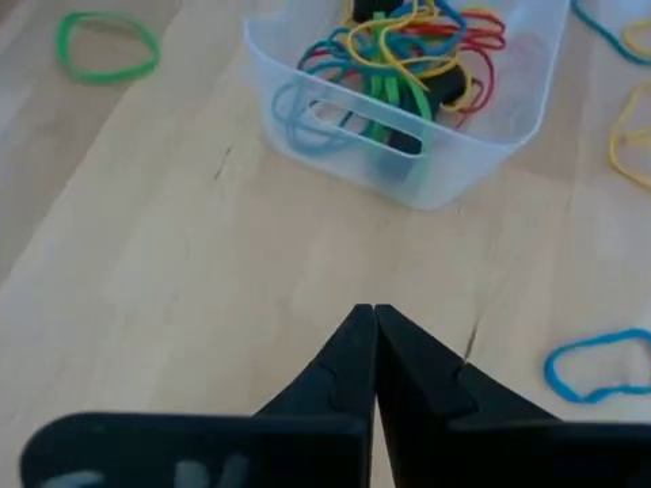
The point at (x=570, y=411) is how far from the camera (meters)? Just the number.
0.229
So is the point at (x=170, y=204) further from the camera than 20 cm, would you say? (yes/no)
Yes
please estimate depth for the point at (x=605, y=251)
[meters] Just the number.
0.266
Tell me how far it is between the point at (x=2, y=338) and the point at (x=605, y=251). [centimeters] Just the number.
33.4
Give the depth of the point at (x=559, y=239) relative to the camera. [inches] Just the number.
10.4
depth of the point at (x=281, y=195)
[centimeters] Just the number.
25.3
